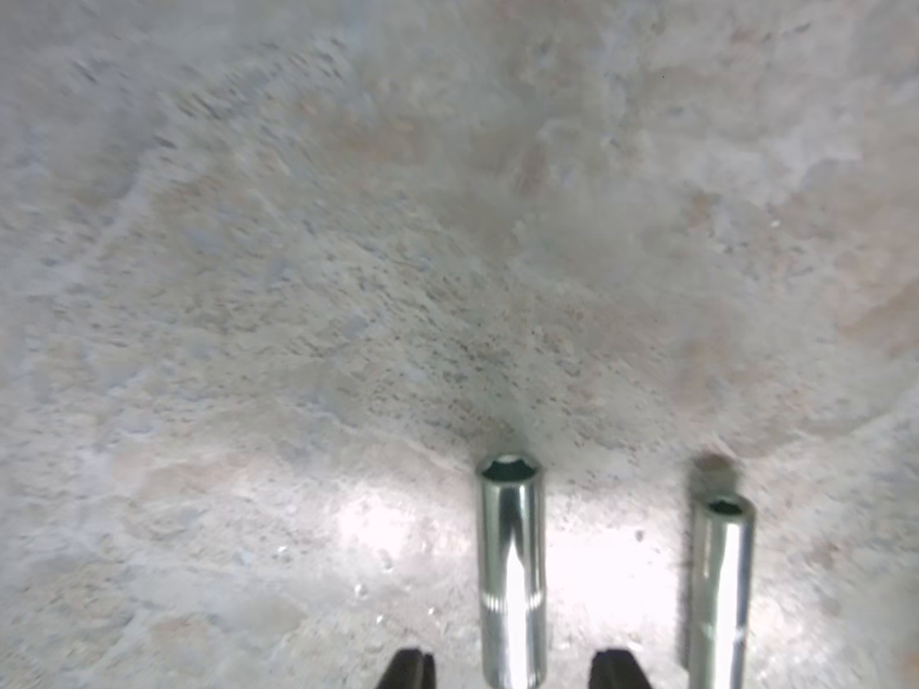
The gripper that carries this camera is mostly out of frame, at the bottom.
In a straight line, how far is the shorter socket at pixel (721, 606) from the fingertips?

0.048m.

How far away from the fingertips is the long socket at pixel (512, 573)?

0.027m.

